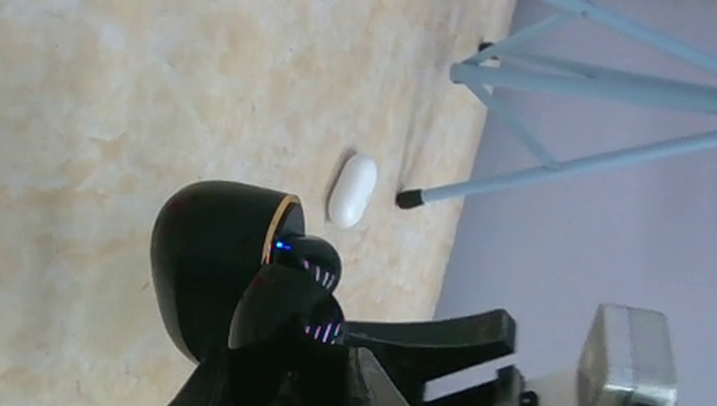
**Question:** I'm trying to figure out if the surface at x=188, y=35 or the open black charging case near x=228, y=263 is closer to the camera. Which?
**Answer:** the open black charging case near x=228, y=263

**Question:** how about the surface at x=690, y=287, is it farther than 40 centimeters from the camera
(Y/N)
**Answer:** Y

**Question:** what is distance of the surface at x=703, y=346 to the camera
Report lengths in centimetres.
**Answer:** 86.2 centimeters

**Question:** Compare the depth of the surface at x=530, y=297 and the surface at x=385, y=22. Which is farther?
**Answer:** the surface at x=530, y=297

**Question:** Is the surface at x=639, y=322 less than 10 centimeters away from where the picture was taken? (Y/N)
**Answer:** N

**Question:** How far is the surface at x=18, y=278 from me, looking through this camera? Report lengths in centimetres.
**Answer:** 32.9 centimeters

